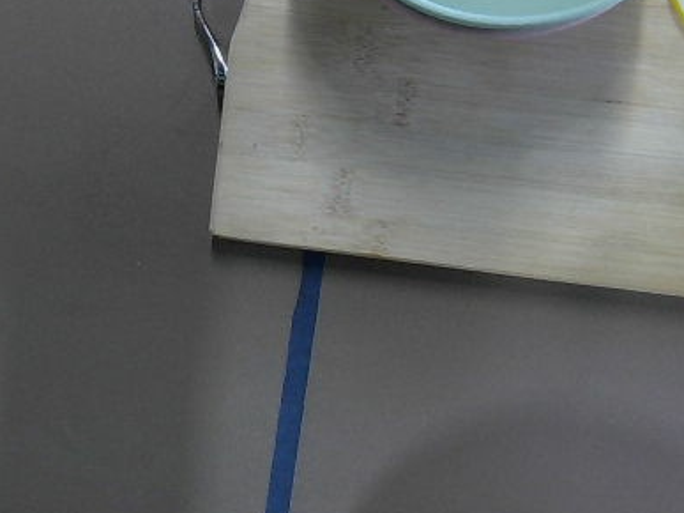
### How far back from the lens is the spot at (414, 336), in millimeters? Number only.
342

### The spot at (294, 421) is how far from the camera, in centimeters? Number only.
34.5

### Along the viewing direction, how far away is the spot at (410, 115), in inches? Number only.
12.8

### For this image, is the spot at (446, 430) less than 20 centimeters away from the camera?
no

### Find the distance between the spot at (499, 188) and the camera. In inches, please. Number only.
13.0

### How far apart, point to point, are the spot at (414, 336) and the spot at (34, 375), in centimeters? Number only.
16.0

